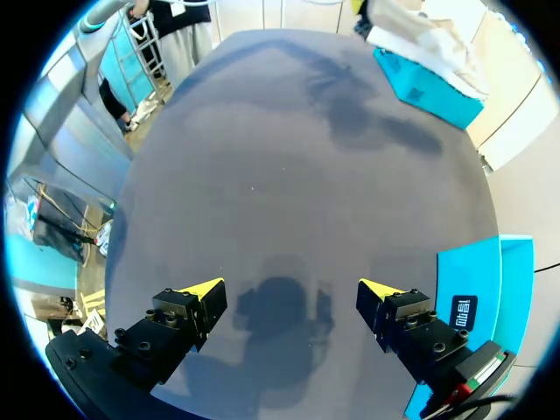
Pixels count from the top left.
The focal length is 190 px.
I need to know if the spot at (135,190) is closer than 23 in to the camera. yes
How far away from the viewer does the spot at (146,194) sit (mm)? 270
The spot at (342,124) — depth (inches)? 13
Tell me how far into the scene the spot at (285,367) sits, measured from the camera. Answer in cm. 20
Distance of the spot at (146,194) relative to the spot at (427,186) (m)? 0.55
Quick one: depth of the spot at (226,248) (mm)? 249
